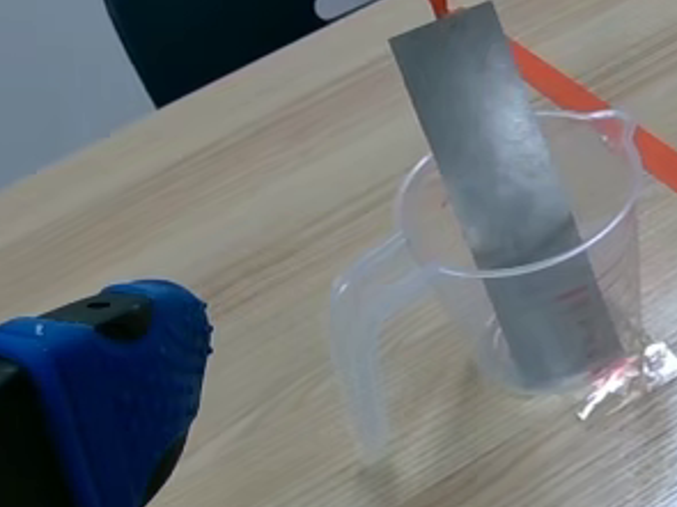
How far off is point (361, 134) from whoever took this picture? About 55.5cm.
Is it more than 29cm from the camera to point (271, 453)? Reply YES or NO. YES.
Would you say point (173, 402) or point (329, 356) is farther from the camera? Point (329, 356).
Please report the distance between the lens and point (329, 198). About 51.7cm.
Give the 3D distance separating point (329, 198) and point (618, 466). About 24.6cm.
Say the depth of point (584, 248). About 29.5cm.
